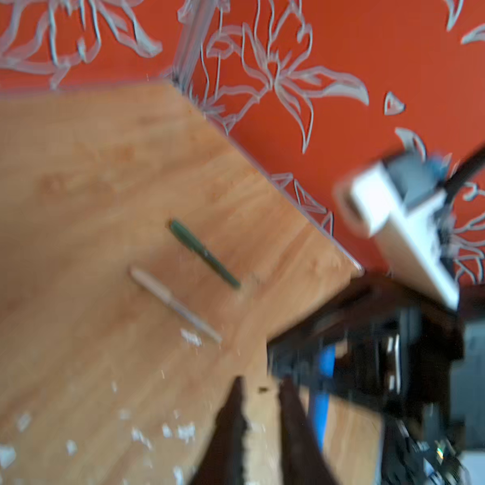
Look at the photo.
Side of the green pen at (205, 254) the gripper is on (as seen in the image): right
For the beige pen at (175, 305) to line up with the gripper, a person would need to move it in this view to the right.
